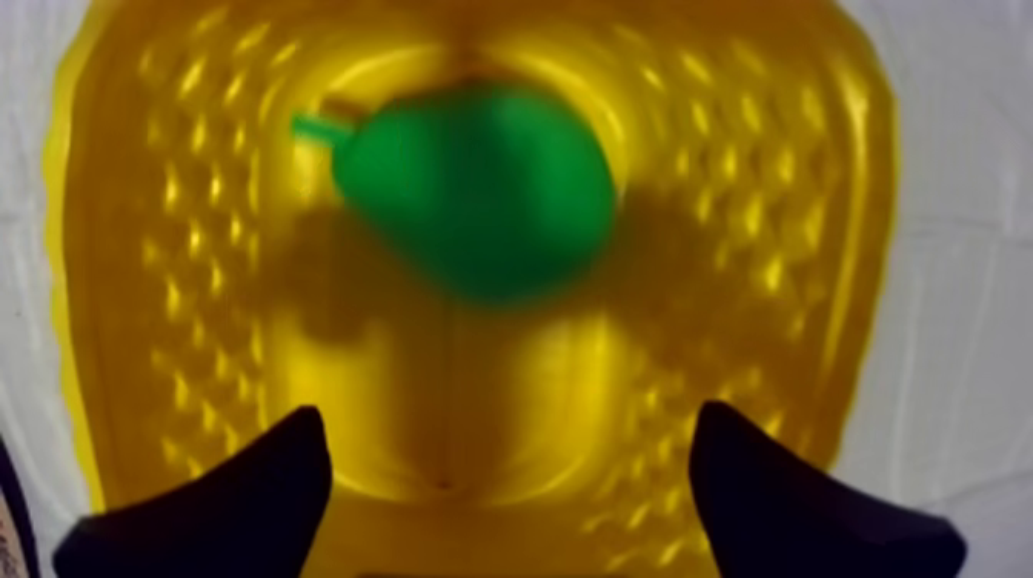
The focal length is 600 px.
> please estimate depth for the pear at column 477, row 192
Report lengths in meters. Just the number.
0.191
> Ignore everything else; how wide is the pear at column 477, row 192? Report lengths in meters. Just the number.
0.084
